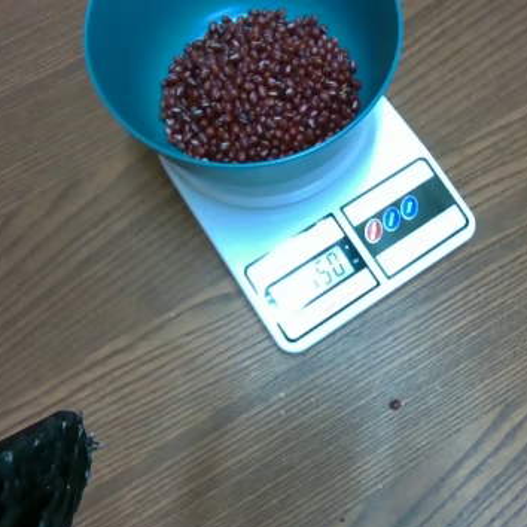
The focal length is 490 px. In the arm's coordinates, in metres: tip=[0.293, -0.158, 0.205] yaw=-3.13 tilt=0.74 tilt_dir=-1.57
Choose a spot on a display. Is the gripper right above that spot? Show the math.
Display: pixel (317, 276)
Spot straight below the gripper: (318, 422)
Error right in the picture ≈ -0.002 m
Error up in the picture ≈ 0.088 m
Picture right, in the arm's axes = (cos(yaw), sin(yaw)) = (cos(-3.13), sin(-3.13)) = (-1.000, -0.012)
Picture up, in the arm's axes = (-sin(yaw), cos(yaw)) = (0.012, -1.000)
Move = error right × picture right + error up × picture up = -0.002 × (-1.000, -0.012) + 0.088 × (0.012, -1.000) = (0.003, -0.088) m
Target = tip + move = (0.293, -0.158) + (0.003, -0.088) = (0.296, -0.246) m
Distance to move = √(0.003² + (-0.088)²) = 0.088 m
Lined up (within 0.02 m)? 0.088 ≥ 0.02, so no
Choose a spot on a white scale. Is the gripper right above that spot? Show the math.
White scale: pixel (325, 243)
Spot straight below the gripper: (318, 422)
Error right in the picture ≈ 0.003 m
Error up in the picture ≈ 0.109 m
Picture right, in the arm's axes = (cos(yaw), sin(yaw)) = (cos(-3.13), sin(-3.13)) = (-1.000, -0.012)
Picture up, in the arm's axes = (-sin(yaw), cos(yaw)) = (0.012, -1.000)
Move = error right × picture right + error up × picture up = 0.003 × (-1.000, -0.012) + 0.109 × (0.012, -1.000) = (-0.002, -0.109) m
Target = tip + move = (0.293, -0.158) + (-0.002, -0.109) = (0.291, -0.267) m
Distance to move = √((-0.002)² + (-0.109)²) = 0.109 m
Lined up (within 0.02 m)? 0.109 ≥ 0.02, so no
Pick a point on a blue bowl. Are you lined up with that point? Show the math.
Blue bowl: pixel (139, 30)
Spot straight below the gripper: (318, 422)
Error right in the picture ≈ -0.108 m
Error up in the picture ≈ 0.220 m
Picture right, in the arm's axes = (cos(yaw), sin(yaw)) = (cos(-3.13), sin(-3.13)) = (-1.000, -0.012)
Picture up, in the arm's axes = (-sin(yaw), cos(yaw)) = (0.012, -1.000)
Move = error right × picture right + error up × picture up = -0.108 × (-1.000, -0.012) + 0.220 × (0.012, -1.000) = (0.111, -0.219) m
Target = tip + move = (0.293, -0.158) + (0.111, -0.219) = (0.404, -0.377) m
Distance to move = √(0.111² + (-0.219)²) = 0.246 m
Lined up (within 0.02 m)? 0.246 ≥ 0.02, so no
